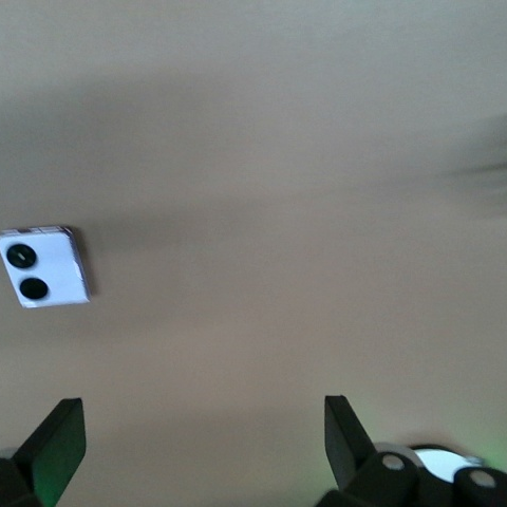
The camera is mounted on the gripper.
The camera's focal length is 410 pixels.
Prompt: Tell me the width of the phone near x=45, y=266 in the real world.
A) 7.7 centimetres B) 3.7 centimetres
Response: A

Prompt: Let me know the depth of the phone near x=45, y=266.
A) 92.2 centimetres B) 41.9 centimetres C) 62.1 centimetres D) 28.2 centimetres
Response: B

